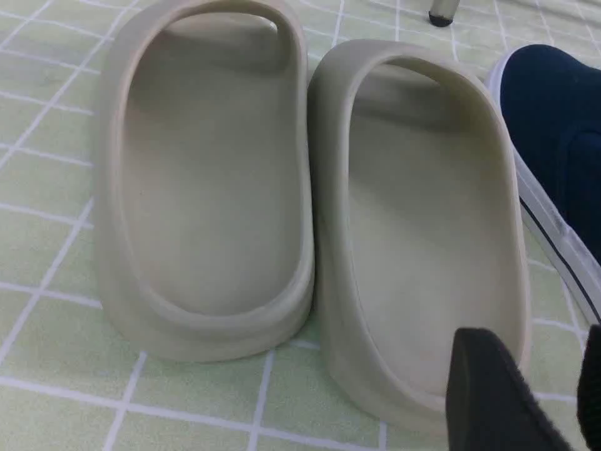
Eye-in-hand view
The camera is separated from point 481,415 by 8.8 cm.
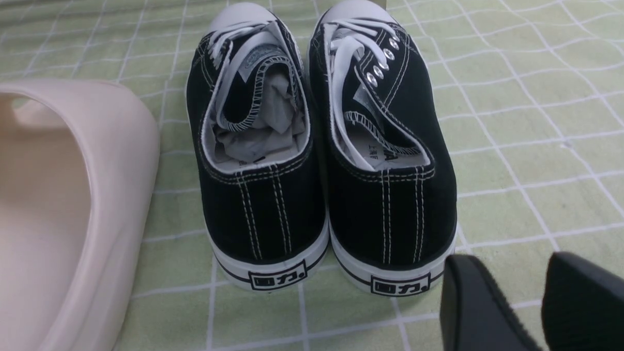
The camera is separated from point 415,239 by 22.2 cm.
